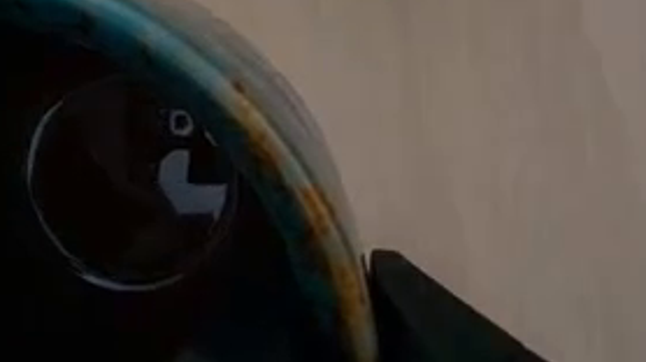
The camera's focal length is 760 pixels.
Pixel (321, 184) appears at a camera distance of 8.3 cm.
Seen from the camera, pixel (621, 54) lies at a depth of 23.5 cm.
Relative to pixel (10, 5), pixel (154, 193) is further back by 10.1 cm.
